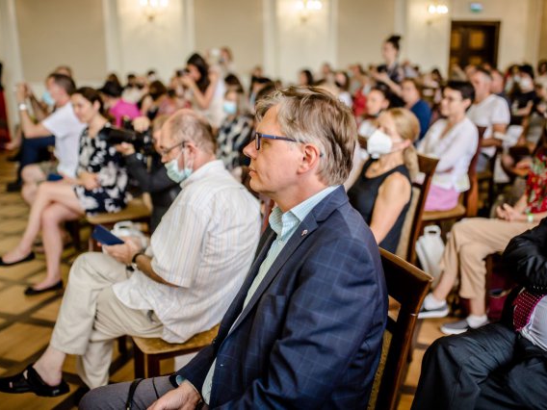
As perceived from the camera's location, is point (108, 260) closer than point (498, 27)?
Yes

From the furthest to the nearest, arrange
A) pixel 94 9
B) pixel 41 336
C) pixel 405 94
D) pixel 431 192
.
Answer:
pixel 94 9, pixel 405 94, pixel 431 192, pixel 41 336

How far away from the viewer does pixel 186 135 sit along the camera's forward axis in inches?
85.9

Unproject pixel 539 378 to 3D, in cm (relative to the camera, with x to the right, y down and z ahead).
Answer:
(70, 46, 139)

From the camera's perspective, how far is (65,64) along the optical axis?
389 inches

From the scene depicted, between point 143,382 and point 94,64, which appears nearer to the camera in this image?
point 143,382

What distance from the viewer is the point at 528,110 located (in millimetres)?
6361

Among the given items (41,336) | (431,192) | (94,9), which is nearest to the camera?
(41,336)

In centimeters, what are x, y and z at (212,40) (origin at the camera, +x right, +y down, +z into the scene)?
(-130, -348, 1117)

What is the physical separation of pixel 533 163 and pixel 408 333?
84.0 inches

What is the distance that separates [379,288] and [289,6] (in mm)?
11505

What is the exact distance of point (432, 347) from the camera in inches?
60.5

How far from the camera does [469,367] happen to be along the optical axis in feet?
4.81

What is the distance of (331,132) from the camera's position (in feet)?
4.06

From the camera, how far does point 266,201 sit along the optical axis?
2.26 meters

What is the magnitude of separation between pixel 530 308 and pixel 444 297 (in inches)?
50.1

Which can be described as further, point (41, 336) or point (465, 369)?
point (41, 336)

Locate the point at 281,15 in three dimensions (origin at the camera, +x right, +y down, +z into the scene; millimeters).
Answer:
(181, -4207, 11720)

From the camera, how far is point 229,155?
4.12m

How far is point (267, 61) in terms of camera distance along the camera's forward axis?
11820 millimetres

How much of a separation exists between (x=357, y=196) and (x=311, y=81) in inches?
176

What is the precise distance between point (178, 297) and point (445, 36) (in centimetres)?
1290

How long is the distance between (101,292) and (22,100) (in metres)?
3.04
